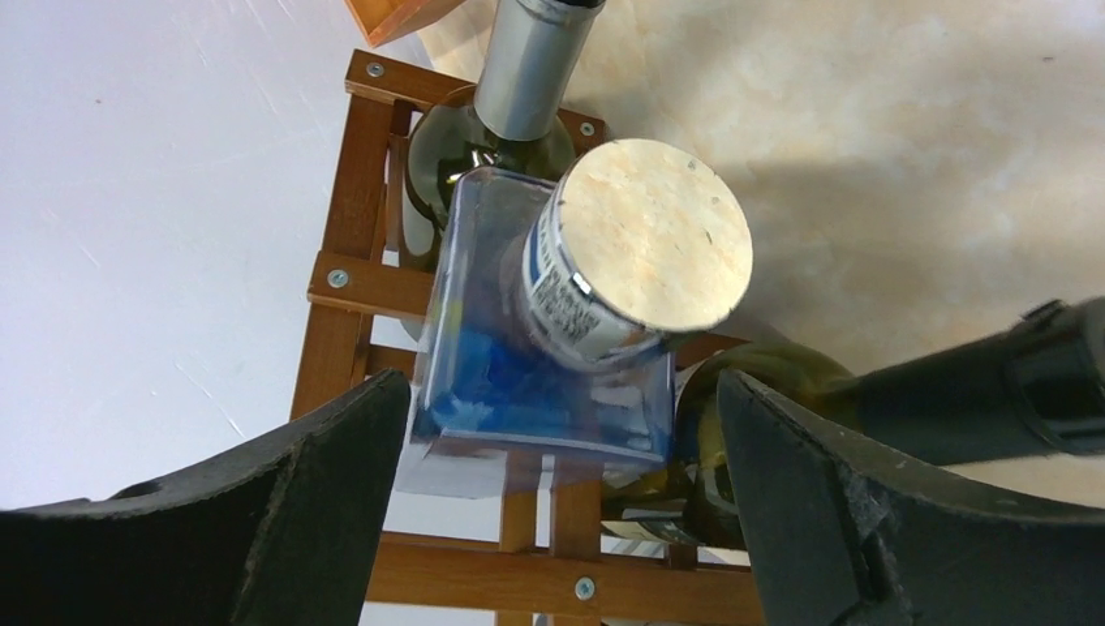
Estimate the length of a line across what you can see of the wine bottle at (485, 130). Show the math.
Physical size ≈ 6.2 cm
Endpoints: (420, 119), (573, 146)
Size in the image = √((573 − 420)² + (146 − 119)²) = 155 px
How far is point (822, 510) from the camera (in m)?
0.091
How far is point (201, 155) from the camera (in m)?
0.328
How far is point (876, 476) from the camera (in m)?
0.080
